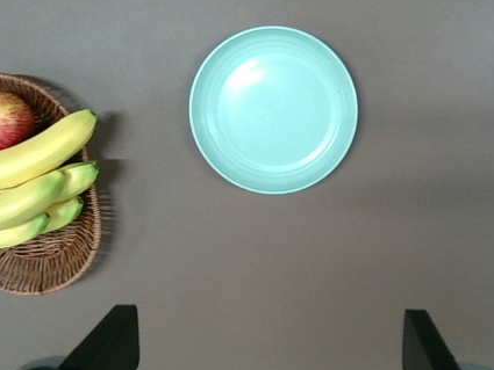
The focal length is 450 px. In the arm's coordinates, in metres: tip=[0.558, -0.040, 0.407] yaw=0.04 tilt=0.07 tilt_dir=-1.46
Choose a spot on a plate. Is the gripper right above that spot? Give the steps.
Plate: at (273, 109)
Going straight down, the gripper lands at: (290, 163)
Gap right in the image ≈ -0.017 m
Gap up in the image ≈ 0.068 m
Image right, in the arm's axes = (cos(yaw), sin(yaw)) = (cos(0.04), sin(0.04)) = (0.999, 0.040)
Image up, in the arm's axes = (-sin(yaw), cos(yaw)) = (-0.040, 0.999)
Move = gap right * image right + gap up * image up = -0.017 * (0.999, 0.040) + 0.068 * (-0.040, 0.999) = (-0.020, 0.067) m
New position = tip + move = (0.558, -0.040) + (-0.020, 0.067) = (0.538, 0.027) m
Length of the move = sqrt((-0.020)^2 + 0.067^2) = 0.070 m
Lined up (within 0.02 m)? 0.070 >= 0.02, so no
